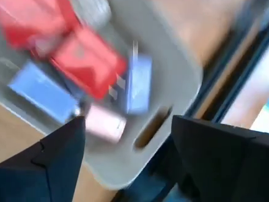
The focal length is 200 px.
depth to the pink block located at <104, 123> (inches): 7.7
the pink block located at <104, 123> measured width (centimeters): 2.9
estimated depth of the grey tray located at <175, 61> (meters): 0.201
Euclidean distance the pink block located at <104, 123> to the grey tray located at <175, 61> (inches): 3.7
